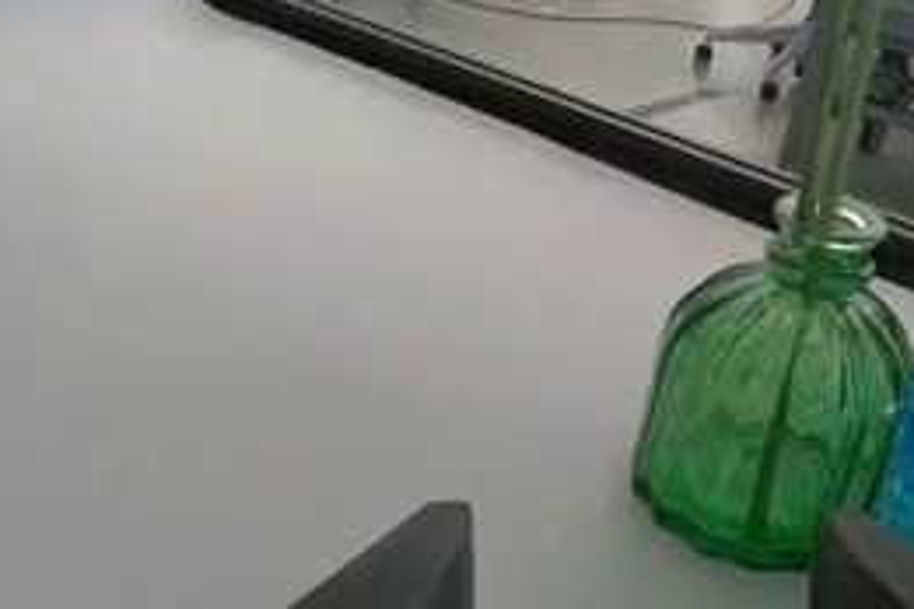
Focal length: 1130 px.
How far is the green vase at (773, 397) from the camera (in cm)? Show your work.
Physical span ≈ 8.2 cm
Endpoints: (720, 558), (830, 229)
Apparent span = sqrt((830 - 720)^2 + (558 - 229)^2) = 347 px
Depth = focal length * physical span / apparent span = 1130 * 8.2 / 347 = 26.7 cm
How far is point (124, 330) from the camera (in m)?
0.317
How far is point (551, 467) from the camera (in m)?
0.295
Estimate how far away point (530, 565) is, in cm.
26.0
